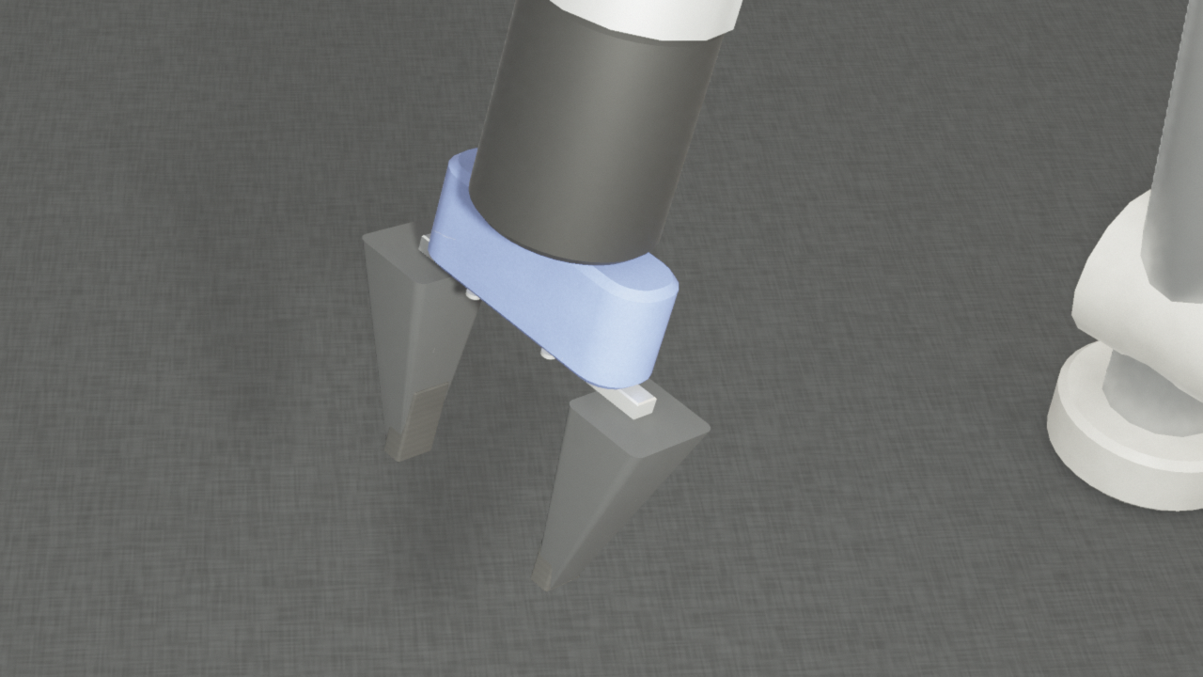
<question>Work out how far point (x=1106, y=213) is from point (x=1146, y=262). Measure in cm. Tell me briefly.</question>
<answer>The estimated distance from point (x=1146, y=262) to point (x=1106, y=213) is 26 cm.</answer>
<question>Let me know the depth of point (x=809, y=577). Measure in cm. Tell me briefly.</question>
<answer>From the viewpoint of this photo, point (x=809, y=577) is 107 cm away.</answer>
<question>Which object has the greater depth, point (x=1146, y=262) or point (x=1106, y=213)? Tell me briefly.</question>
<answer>Of point (x=1146, y=262) and point (x=1106, y=213), the one sitting further away is point (x=1106, y=213).</answer>
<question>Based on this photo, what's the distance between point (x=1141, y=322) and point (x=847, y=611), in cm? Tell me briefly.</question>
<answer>Measured point to point, point (x=1141, y=322) and point (x=847, y=611) are 21 cm apart.</answer>
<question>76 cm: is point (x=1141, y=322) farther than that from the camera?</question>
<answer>Yes.</answer>
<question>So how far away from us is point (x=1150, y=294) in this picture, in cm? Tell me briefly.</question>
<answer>The estimated depth of point (x=1150, y=294) from the camera is 107 cm.</answer>
